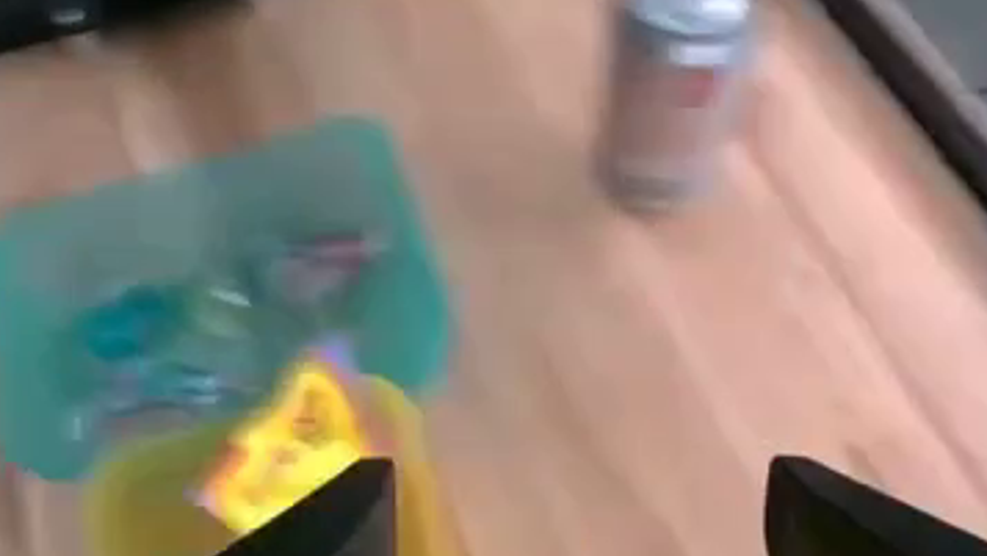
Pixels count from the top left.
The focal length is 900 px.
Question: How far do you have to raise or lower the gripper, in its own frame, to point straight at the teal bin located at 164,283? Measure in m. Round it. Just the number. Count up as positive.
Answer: -0.07

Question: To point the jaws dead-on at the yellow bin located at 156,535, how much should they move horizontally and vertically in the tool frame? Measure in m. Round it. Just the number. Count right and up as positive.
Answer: -0.15, -0.14

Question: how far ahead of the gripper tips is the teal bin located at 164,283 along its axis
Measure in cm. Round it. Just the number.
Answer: 32

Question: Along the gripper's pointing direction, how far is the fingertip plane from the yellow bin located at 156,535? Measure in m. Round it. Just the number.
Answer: 0.21

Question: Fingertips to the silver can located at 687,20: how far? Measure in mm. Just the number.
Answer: 309

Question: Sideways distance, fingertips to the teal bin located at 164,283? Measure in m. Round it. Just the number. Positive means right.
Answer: -0.18

